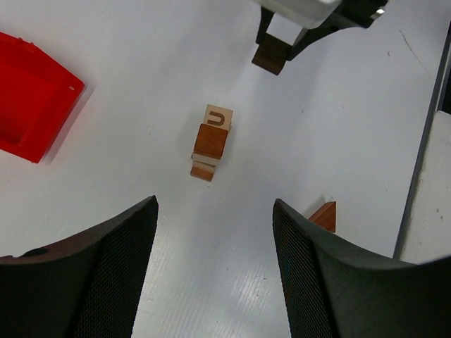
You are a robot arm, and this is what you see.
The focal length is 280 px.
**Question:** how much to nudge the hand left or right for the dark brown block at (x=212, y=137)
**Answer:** left by 0.008 m

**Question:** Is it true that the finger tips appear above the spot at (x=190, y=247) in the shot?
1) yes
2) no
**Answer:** 1) yes

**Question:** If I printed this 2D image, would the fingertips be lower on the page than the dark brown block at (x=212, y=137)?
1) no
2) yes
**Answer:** 2) yes

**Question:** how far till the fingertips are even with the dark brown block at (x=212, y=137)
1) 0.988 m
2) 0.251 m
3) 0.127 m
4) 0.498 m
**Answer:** 3) 0.127 m

